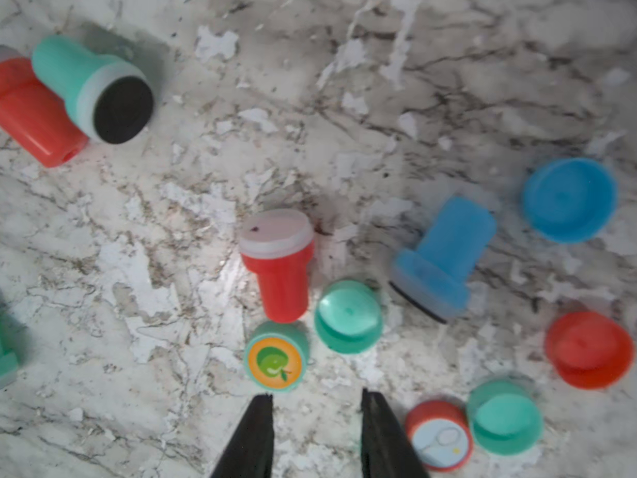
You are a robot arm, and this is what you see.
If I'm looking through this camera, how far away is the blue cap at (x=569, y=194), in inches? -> 4.7 inches
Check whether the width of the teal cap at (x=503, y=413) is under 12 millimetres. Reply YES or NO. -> NO
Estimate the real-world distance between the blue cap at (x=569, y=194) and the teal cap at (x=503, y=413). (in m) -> 0.083 metres
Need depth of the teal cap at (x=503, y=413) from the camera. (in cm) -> 13.7 centimetres
